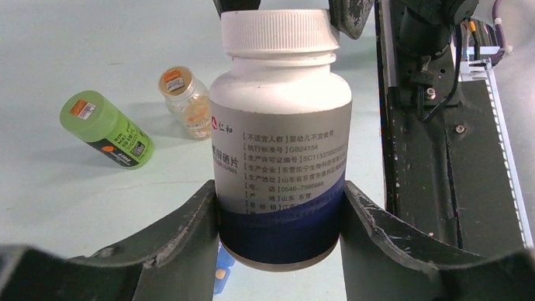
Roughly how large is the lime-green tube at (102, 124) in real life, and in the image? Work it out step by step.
True size ≈ 11.0 cm
Opposite edges: (68, 101), (149, 157)
Size in the image = sqrt((149 - 68)^2 + (157 - 101)^2) = 98 px
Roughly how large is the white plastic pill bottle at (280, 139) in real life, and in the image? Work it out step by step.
True size ≈ 8.6 cm
Opposite edges: (279, 10), (282, 270)
Size in the image = sqrt((282 - 279)^2 + (270 - 10)^2) = 260 px
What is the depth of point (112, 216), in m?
0.400
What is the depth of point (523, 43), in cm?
43.1
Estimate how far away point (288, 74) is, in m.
0.099
